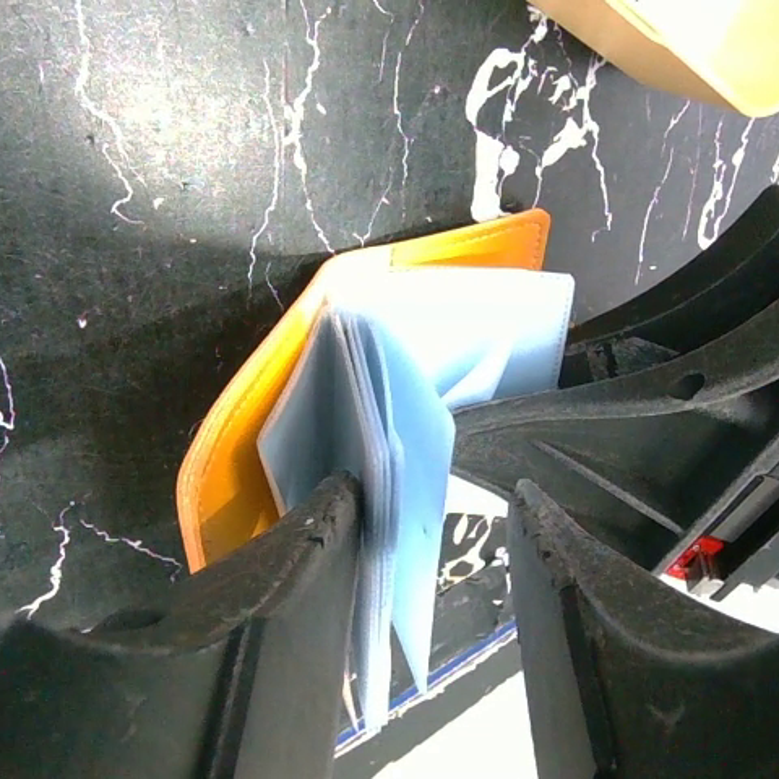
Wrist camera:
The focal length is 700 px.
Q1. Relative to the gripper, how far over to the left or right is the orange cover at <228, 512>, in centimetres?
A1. left: 4.9

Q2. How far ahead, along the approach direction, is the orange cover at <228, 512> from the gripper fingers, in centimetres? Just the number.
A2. 0.5

